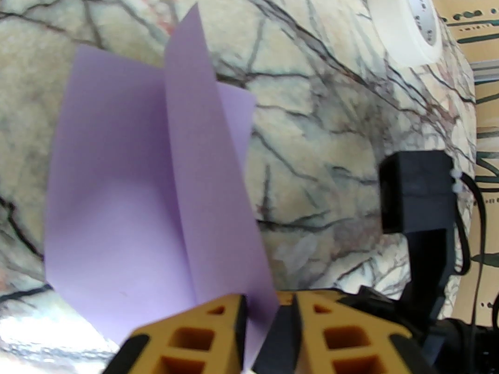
Is the white tape roll closer to the left or right edge of the photo?
(a) right
(b) left
a
If grasping right here misses the white tape roll, was the gripper too far to the left or right in the camera view?
(a) right
(b) left
b
